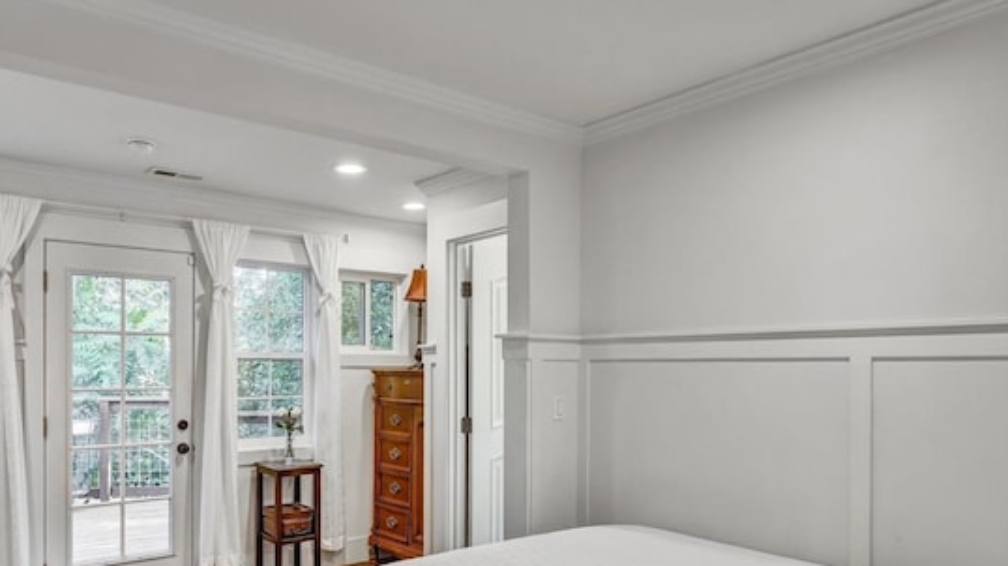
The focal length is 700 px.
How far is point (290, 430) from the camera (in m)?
4.547
